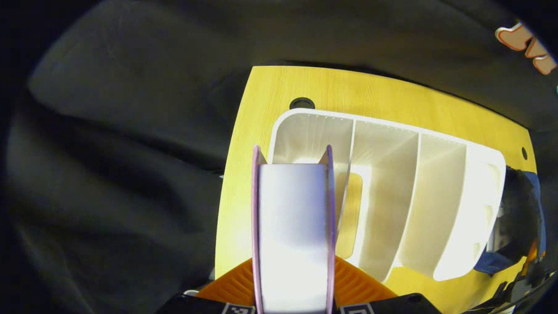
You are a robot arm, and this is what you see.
Compute the depth of point (349, 228) in camera coordinates.
A: 32.3 cm
B: 88.0 cm
C: 53.3 cm
-> A: 32.3 cm
Compute the depth of point (165, 130) in camera coordinates.
A: 44.3 cm
B: 68.4 cm
-> A: 44.3 cm
Compute the depth of point (308, 66) in camera coordinates.
A: 41.0 cm
B: 19.1 cm
C: 60.0 cm
D: 27.9 cm
-> A: 41.0 cm
Compute the depth of point (303, 219) in camera coordinates.
A: 5.4 cm
B: 9.4 cm
C: 3.1 cm
-> B: 9.4 cm
